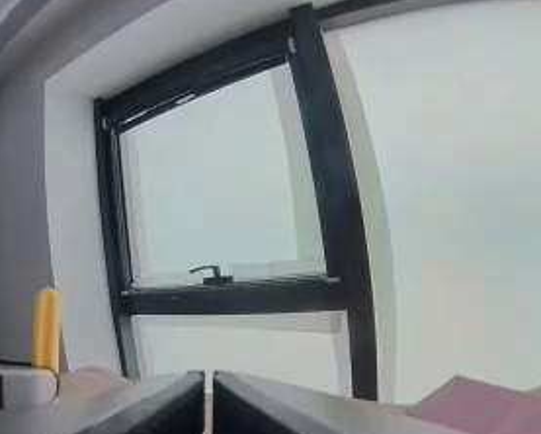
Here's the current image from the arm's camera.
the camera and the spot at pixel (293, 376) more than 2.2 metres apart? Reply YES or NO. NO
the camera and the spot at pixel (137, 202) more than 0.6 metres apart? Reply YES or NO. YES
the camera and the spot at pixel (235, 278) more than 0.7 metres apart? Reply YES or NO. YES
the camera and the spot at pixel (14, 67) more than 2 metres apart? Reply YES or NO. NO
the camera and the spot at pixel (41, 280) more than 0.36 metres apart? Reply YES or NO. YES
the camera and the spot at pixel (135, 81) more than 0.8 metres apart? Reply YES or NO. YES
